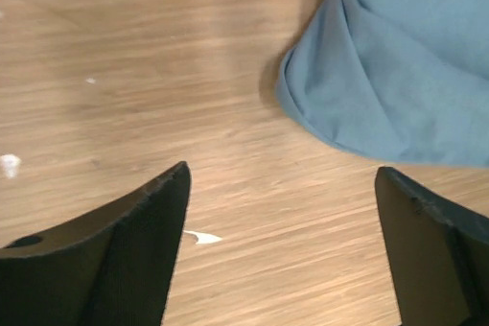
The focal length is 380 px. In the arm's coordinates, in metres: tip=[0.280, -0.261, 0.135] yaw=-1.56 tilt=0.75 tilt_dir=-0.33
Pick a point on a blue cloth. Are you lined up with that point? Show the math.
Blue cloth: pixel (448, 51)
Going straight down, the gripper lands at: (234, 124)
Gap right in the picture ~ 0.144 m
Gap up in the picture ~ 0.051 m
Picture right, in the arm's axes = (cos(yaw), sin(yaw)) = (cos(-1.56), sin(-1.56)) = (0.011, -1.000)
Picture up, in the arm's axes = (-sin(yaw), cos(yaw)) = (1.000, 0.011)
Move = gap right * picture right + gap up * picture up = 0.144 * (0.011, -1.000) + 0.051 * (1.000, 0.011) = (0.053, -0.143) m
Goal = tip + move = (0.280, -0.261) + (0.053, -0.143) = (0.333, -0.404) m
Distance to move = sqrt(0.053**2 + (-0.143)**2) = 0.153 m
Lined up (within 0.02 m)? 0.153 >= 0.02, so no
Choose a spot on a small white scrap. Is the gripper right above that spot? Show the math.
Small white scrap: pixel (9, 161)
Going straight down, the gripper lands at: (234, 124)
Gap right in the picture ~ -0.139 m
Gap up in the picture ~ -0.016 m
Picture right, in the arm's axes = (cos(yaw), sin(yaw)) = (cos(-1.56), sin(-1.56)) = (0.011, -1.000)
Picture up, in the arm's axes = (-sin(yaw), cos(yaw)) = (1.000, 0.011)
Move = gap right * picture right + gap up * picture up = -0.139 * (0.011, -1.000) + (-0.016) * (1.000, 0.011) = (-0.018, 0.139) m
Goal = tip + move = (0.280, -0.261) + (-0.018, 0.139) = (0.262, -0.122) m
Distance to move = sqrt((-0.018)**2 + 0.139**2) = 0.140 m
Lined up (within 0.02 m)? 0.140 >= 0.02, so no
